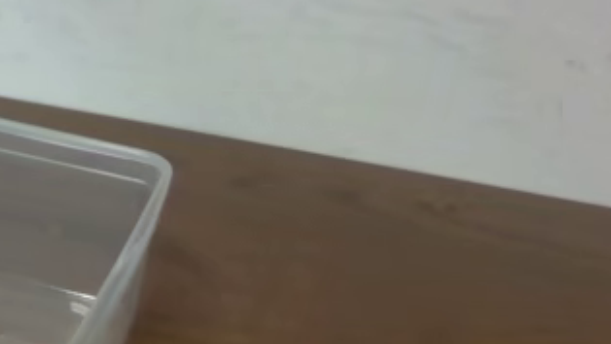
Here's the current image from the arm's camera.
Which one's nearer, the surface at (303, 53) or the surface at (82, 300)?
The surface at (82, 300).
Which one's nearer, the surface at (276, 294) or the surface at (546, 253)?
The surface at (276, 294).
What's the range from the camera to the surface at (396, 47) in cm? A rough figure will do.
Around 58 centimetres.
